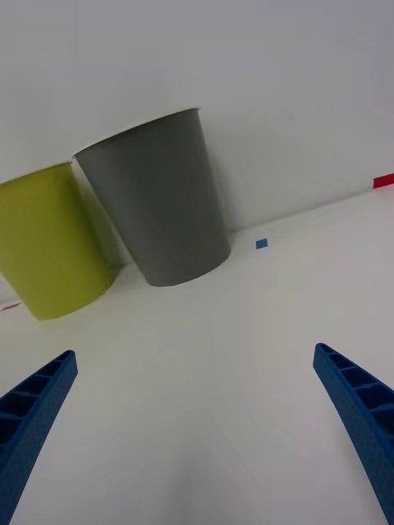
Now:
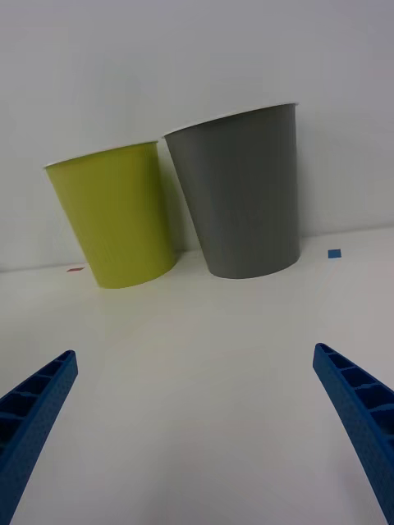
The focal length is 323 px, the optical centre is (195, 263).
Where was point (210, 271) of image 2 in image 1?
[148, 283]
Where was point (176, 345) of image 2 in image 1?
[122, 365]
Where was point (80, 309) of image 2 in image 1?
[19, 349]
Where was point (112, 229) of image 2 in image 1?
[38, 259]
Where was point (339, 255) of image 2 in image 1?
[266, 244]
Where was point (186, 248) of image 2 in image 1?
[123, 264]
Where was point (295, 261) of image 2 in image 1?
[227, 256]
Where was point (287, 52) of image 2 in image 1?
[182, 60]
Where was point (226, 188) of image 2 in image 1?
[146, 199]
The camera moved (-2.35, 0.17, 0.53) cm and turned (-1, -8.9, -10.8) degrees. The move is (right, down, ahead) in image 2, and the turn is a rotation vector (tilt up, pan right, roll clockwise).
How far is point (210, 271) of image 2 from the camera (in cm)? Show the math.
Match in image 1: (148, 283)
Lens distortion: small
With the camera's turn undone = (148, 283) rotated by (1, 8.9, 10.8) degrees = (196, 273)
Disparity in x = 196 - 210 = -14 px
Pixels from centre = 196 - 195 = 1 px
Depth = (focal length * move right - pixels from centre * move ahead) / disparity = (323 * (-2.35) - 1 * 0.53) / (-14) = (-759.05 - 0.53) / (-14) = -759.58 / (-14) = 54.3 cm
